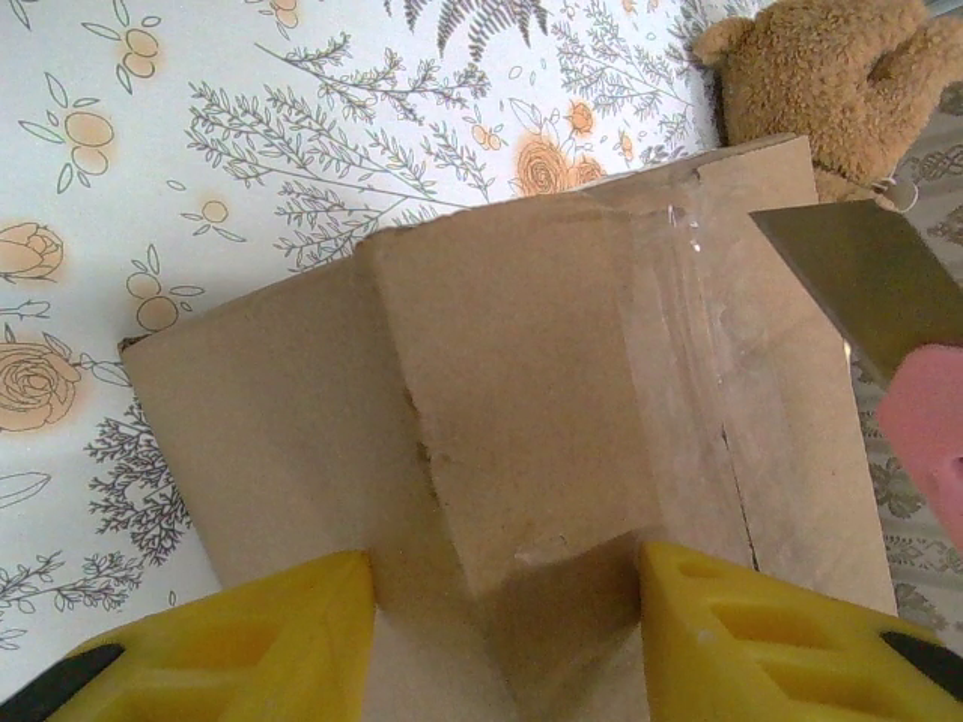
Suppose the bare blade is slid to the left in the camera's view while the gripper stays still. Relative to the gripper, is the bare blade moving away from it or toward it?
toward it
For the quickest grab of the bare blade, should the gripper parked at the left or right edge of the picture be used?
right
